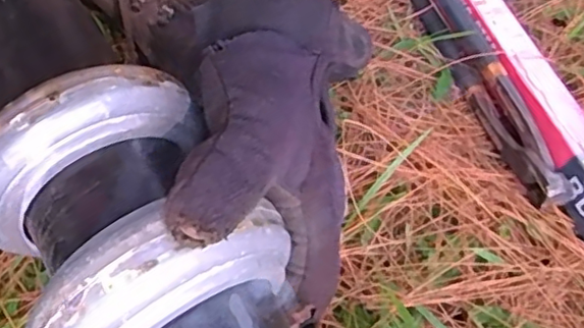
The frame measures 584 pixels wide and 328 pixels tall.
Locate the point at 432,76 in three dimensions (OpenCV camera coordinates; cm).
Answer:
(10.6, -6.7, 47.2)

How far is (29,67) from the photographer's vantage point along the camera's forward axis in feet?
1.033

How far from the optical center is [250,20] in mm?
296

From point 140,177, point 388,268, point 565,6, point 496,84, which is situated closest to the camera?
point 140,177

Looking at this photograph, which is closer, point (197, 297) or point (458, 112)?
point (197, 297)

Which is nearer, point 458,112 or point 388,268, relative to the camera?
point 388,268

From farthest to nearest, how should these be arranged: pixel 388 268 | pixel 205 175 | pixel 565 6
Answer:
pixel 565 6 → pixel 388 268 → pixel 205 175

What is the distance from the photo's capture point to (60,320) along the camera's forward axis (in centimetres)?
23.0

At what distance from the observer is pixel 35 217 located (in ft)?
0.936

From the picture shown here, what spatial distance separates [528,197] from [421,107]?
94mm

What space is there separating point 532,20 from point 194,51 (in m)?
0.269

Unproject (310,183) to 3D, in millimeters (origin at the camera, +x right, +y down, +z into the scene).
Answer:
(8, 9, 294)

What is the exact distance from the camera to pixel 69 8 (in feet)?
1.147

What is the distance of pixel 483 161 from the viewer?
43.4cm

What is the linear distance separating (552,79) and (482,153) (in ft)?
0.236

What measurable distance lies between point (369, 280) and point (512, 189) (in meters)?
0.115

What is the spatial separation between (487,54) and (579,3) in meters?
0.114

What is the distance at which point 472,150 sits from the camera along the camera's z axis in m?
0.437

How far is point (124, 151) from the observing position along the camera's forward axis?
28.3cm

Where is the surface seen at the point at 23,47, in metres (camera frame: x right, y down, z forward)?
(-0.147, -0.064, 0.318)

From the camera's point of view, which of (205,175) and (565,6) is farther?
(565,6)

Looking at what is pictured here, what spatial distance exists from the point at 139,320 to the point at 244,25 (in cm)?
14.8

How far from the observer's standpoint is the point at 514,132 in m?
0.439
